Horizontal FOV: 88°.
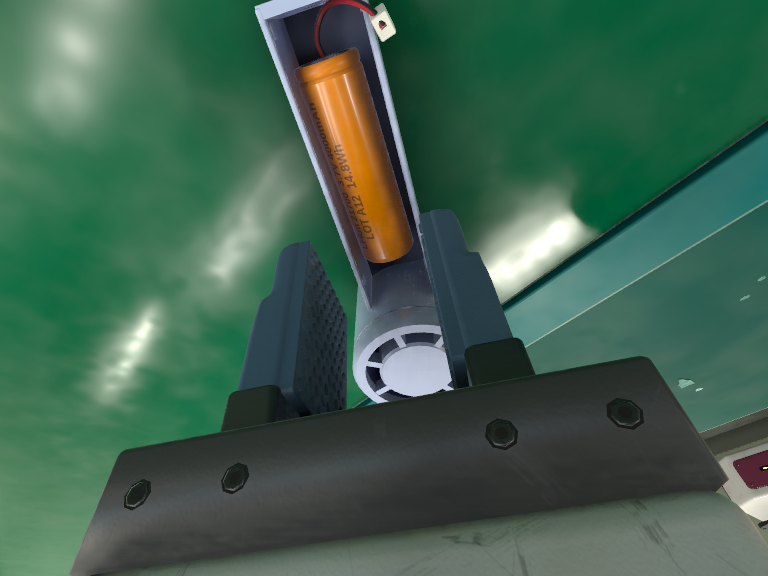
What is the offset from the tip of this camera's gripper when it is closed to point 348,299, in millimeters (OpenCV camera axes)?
(-18, 12, 90)

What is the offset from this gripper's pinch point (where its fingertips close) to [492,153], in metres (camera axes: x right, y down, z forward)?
(0.047, -0.051, 0.035)

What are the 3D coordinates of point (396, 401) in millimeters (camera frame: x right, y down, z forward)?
(2, 19, 68)

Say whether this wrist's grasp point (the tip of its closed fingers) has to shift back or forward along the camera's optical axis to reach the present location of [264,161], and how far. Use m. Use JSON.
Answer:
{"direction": "forward", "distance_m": 0.031}

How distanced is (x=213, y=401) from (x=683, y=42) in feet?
1.05

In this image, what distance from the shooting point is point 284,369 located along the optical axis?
8.7 centimetres

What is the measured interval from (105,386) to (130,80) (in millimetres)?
212

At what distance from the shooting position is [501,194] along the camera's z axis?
0.18 m

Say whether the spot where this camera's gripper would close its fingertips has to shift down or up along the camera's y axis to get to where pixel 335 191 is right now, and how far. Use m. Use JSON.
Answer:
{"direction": "up", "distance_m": 0.030}

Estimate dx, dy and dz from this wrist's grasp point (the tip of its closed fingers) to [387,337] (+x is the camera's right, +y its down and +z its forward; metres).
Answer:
(0.003, 0.024, 0.017)

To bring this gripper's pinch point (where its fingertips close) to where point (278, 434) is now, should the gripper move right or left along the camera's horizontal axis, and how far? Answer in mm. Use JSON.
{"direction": "left", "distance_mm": 16}

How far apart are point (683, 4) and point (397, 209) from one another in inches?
4.60

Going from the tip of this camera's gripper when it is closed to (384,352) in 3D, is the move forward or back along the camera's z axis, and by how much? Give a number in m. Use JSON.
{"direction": "forward", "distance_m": 0.027}

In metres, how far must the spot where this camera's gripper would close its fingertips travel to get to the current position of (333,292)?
0.02

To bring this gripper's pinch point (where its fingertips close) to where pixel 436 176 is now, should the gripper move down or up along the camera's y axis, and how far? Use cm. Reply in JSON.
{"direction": "up", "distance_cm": 4.3}

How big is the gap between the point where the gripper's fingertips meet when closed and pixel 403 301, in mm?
28

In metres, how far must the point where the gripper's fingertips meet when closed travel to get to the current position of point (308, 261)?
0.03

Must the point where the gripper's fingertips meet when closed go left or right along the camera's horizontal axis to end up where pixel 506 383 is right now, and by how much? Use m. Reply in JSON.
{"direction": "right", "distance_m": 0.022}

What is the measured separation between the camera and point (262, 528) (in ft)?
0.19

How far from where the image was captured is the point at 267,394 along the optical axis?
8.1 centimetres
